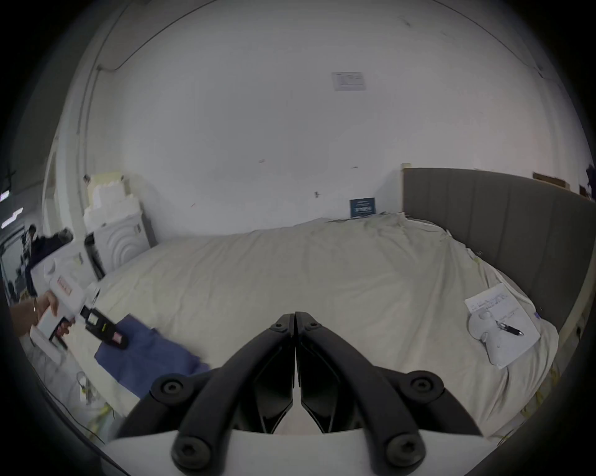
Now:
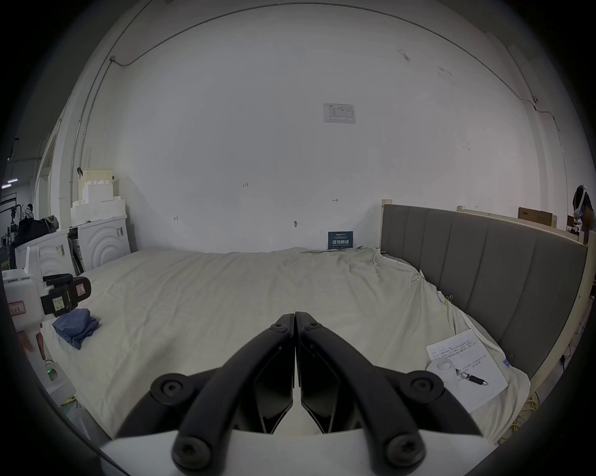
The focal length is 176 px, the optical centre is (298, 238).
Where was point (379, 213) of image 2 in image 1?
[399, 177]
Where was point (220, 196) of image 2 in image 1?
[236, 176]
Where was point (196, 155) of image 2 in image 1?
[205, 140]
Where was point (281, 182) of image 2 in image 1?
[297, 155]
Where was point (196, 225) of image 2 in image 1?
[215, 208]
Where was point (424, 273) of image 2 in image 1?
[451, 232]
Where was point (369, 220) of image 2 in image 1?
[389, 185]
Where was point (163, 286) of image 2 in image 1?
[191, 272]
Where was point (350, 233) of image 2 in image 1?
[372, 200]
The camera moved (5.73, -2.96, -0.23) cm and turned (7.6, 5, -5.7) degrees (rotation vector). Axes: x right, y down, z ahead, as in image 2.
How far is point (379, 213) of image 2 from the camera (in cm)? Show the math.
Same point in image 1: (399, 177)
Lens distortion: too large to triangulate
Depth by eye ≈ 115.9 cm
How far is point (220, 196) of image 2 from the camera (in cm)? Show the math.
Same point in image 1: (236, 176)
Lens distortion: too large to triangulate
Depth by eye ≈ 117.2 cm
